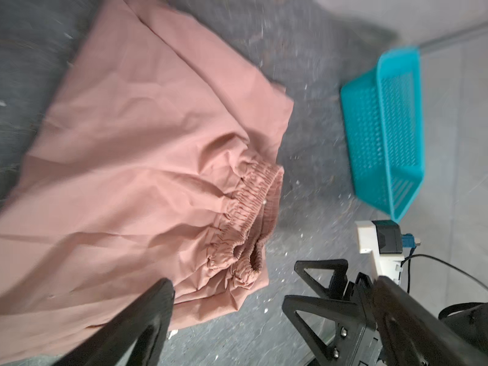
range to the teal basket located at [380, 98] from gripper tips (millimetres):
398
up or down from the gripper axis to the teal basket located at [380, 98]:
up
